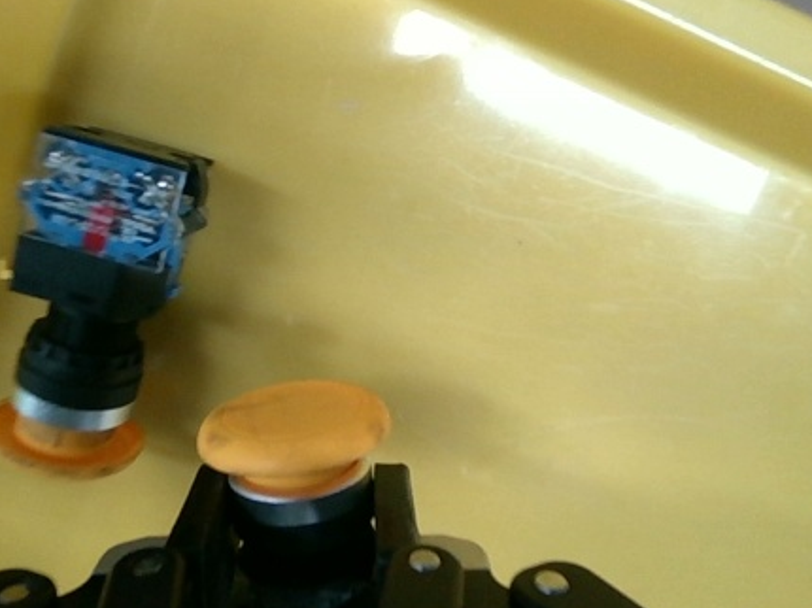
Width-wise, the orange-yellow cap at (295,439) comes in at 3.5 cm.
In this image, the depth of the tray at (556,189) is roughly 18.2 cm.
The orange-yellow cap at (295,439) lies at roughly 13.8 cm from the camera.
